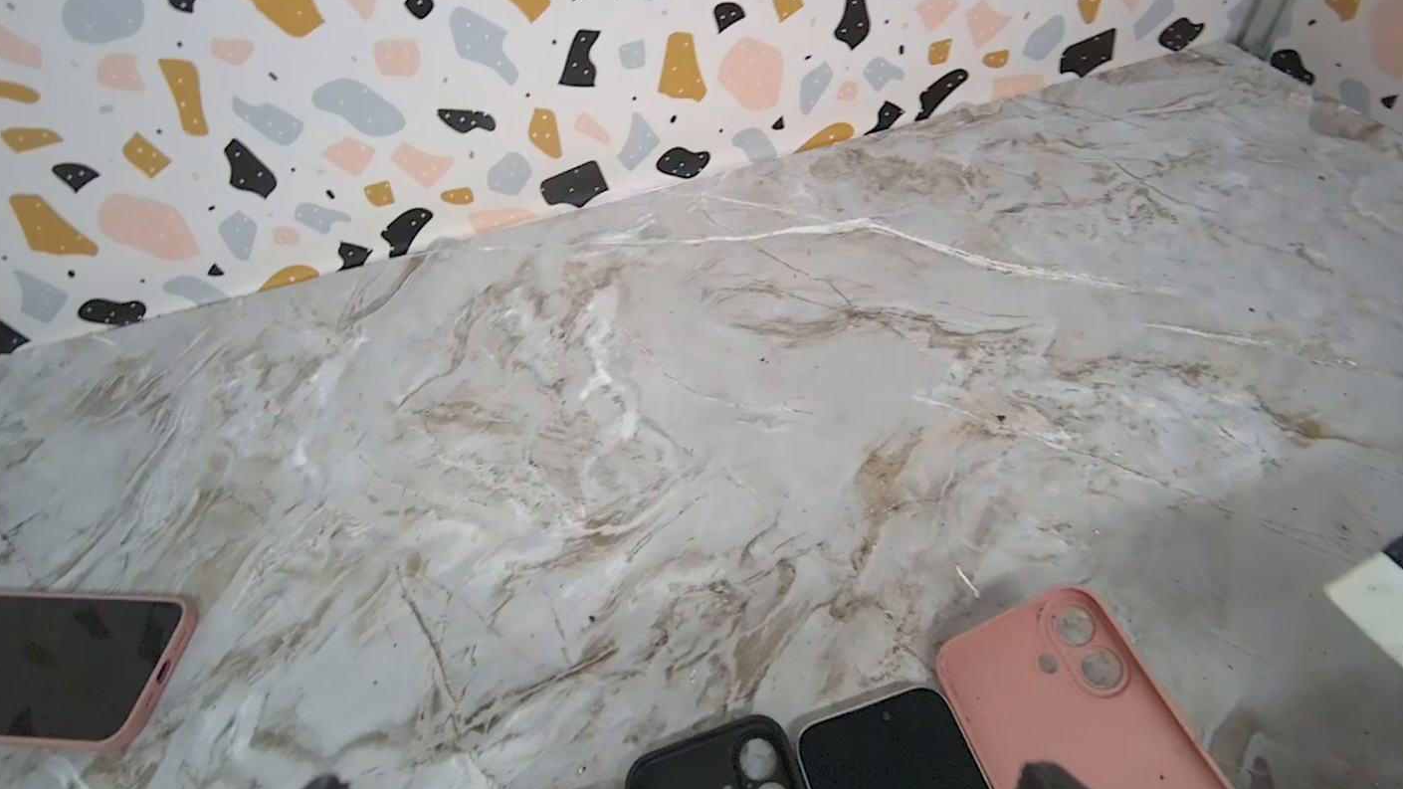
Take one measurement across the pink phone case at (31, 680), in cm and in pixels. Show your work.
Actual size ≈ 8.3 cm
Opposite edges: (26, 744), (39, 593)
Size in the image = √((39 - 26)² + (744 - 593)²) = 152 px
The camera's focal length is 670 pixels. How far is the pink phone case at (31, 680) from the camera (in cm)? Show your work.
Distance = focal length · actual size / size in the image = 670 · 8.3 / 152 = 36.6 cm
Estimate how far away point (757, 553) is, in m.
0.360
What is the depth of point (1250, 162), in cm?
51.5
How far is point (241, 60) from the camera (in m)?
0.470
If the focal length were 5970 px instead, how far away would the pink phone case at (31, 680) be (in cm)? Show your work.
Distance = focal length · actual size / size in the image = 5970 · 8.3 / 152 = 326.0 cm
